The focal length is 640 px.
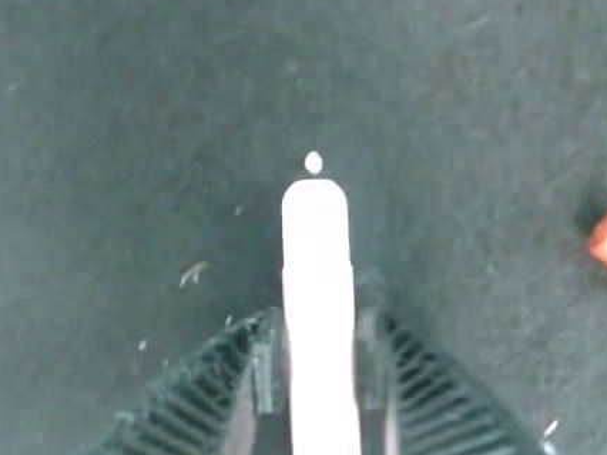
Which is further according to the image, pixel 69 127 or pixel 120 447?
pixel 69 127

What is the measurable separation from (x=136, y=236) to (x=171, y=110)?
2.6 centimetres

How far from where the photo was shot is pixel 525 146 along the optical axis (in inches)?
4.61

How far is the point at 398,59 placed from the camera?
0.119 m

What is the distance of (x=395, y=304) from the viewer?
0.408 ft

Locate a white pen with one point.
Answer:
[317,251]

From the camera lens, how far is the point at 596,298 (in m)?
0.118

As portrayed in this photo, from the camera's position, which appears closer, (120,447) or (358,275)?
(120,447)

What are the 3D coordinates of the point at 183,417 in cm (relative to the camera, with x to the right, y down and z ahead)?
(-1.9, 3.0, 10.3)

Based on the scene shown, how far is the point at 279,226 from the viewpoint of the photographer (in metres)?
0.128

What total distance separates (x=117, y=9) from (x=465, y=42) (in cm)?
6.6

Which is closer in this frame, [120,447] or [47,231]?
[120,447]

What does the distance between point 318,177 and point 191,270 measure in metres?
0.031

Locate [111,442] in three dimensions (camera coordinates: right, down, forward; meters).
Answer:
(-0.029, 0.032, 0.097)

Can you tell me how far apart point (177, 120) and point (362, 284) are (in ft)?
0.157

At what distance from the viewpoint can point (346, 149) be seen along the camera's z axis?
0.123m

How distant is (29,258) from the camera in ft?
0.444

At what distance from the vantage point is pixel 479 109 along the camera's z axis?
0.387 feet
